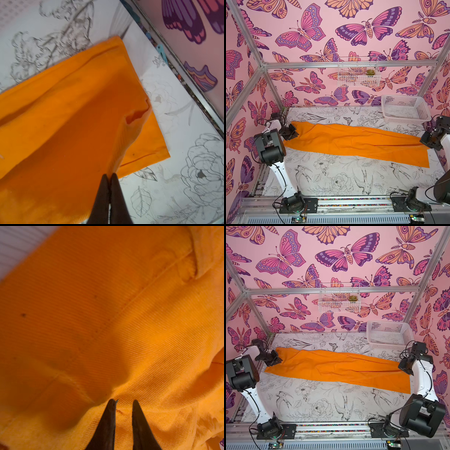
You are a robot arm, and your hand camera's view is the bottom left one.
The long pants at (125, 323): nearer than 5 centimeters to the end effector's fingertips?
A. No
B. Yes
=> A
